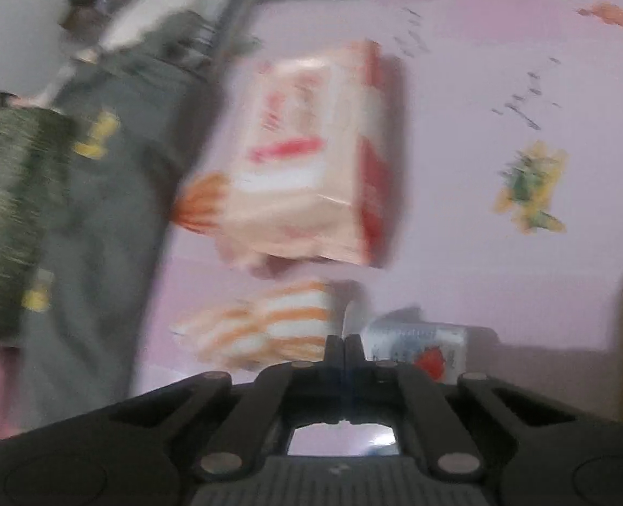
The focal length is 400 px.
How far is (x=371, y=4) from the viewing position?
378 millimetres

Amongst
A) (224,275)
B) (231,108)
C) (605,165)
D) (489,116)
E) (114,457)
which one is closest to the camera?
(114,457)

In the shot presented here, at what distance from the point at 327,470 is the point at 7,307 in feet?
1.71

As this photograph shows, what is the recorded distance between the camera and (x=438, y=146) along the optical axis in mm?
279

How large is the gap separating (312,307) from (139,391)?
196 mm

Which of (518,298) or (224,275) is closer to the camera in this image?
(518,298)

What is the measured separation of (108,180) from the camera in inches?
13.96

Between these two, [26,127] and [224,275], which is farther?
[26,127]

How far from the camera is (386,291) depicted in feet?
0.85

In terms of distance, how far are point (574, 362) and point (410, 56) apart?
0.927ft

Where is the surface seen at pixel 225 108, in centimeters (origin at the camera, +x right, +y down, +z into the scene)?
(-8.9, -14.6, 38.6)

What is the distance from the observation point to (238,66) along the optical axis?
1.340ft

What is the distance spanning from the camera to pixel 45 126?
545mm

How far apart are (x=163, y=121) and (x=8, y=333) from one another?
0.34 metres

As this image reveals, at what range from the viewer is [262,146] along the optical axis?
28.4cm

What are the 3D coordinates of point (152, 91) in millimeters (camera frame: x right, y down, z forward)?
(-170, -169, 379)

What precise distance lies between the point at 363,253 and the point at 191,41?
0.32 m

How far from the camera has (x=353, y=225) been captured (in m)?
0.24

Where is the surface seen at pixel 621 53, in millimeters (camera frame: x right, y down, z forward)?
(246, -163, 223)

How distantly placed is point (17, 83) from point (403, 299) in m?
2.68

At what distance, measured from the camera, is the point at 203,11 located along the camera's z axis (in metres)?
0.41

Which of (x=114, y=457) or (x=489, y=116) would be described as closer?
(x=114, y=457)

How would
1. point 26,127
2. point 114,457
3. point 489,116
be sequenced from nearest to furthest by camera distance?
point 114,457 < point 489,116 < point 26,127
